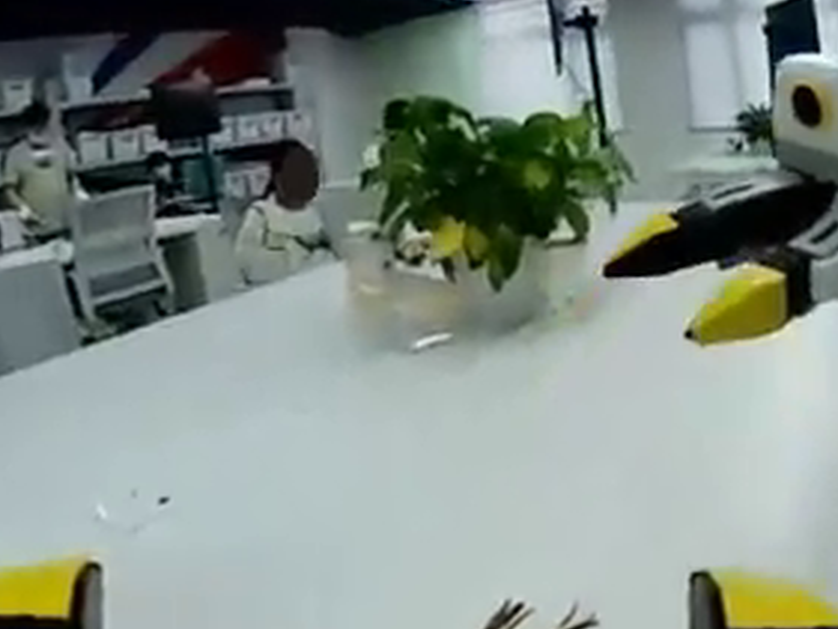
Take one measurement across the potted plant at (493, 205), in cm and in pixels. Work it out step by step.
Actual size: about 22.1 cm
Edge pixels: (486, 281), (501, 120)
Size in the image = sqrt((501 - 486)^2 + (281 - 120)^2) = 162 px
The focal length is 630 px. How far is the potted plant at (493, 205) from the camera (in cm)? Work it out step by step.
Distance from the camera = focal length * actual size / size in the image = 630 * 22.1 / 162 = 85.9 cm
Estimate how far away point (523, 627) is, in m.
0.33
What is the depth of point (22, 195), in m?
3.62
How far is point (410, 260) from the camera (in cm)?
98.9
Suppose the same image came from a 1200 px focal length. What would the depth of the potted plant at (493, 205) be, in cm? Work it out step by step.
Distance from the camera = focal length * actual size / size in the image = 1200 * 22.1 / 162 = 163.7 cm
